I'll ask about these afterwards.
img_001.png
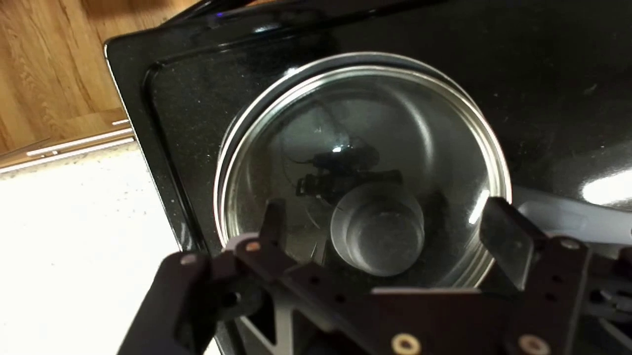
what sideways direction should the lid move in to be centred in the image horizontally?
left
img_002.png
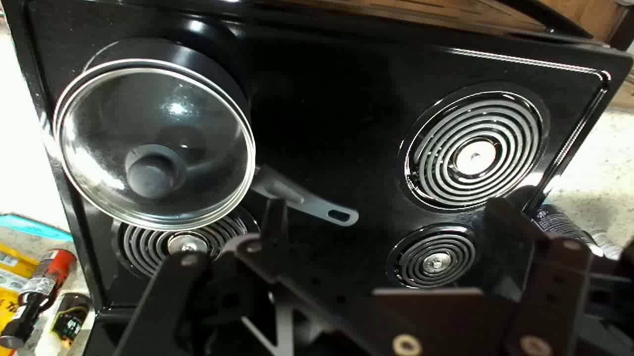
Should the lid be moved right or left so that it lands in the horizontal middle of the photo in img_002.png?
right
